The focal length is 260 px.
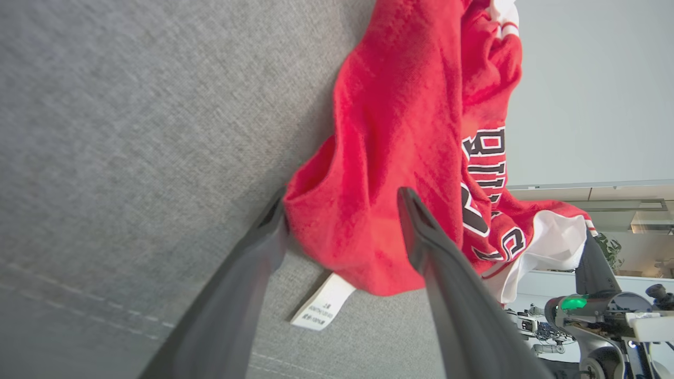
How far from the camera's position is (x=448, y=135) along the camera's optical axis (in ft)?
0.406

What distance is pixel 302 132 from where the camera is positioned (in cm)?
10.3

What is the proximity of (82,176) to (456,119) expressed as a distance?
0.136 meters

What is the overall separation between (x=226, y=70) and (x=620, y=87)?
0.899 meters

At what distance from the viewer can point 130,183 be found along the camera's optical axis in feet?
0.218

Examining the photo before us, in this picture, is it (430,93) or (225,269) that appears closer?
(225,269)

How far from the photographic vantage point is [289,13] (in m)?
0.093

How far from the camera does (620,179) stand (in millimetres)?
743

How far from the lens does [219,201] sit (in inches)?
3.29

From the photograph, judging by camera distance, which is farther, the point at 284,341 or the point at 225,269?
the point at 284,341

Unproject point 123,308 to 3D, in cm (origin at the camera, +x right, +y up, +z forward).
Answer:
(-6.2, -3.7, 7.3)

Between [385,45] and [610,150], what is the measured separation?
0.960 metres

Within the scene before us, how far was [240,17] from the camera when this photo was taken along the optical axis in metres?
0.080

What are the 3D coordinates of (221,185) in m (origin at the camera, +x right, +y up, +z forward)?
(-0.037, -0.001, 0.083)

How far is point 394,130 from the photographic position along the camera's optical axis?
0.112 metres

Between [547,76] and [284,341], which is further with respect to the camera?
[547,76]

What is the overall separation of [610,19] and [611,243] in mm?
3756
